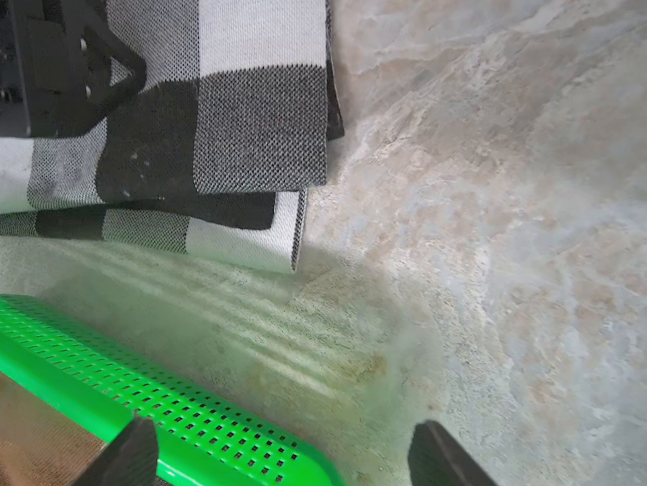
- to get to the checked scarf at (226, 43), which way does the gripper go and how far on each axis
Answer in inches. Round it. Reply in plain English.
- I can touch the checked scarf at (226, 43) with my fingertips by moving 2 in left, 3 in up and 7 in forward.
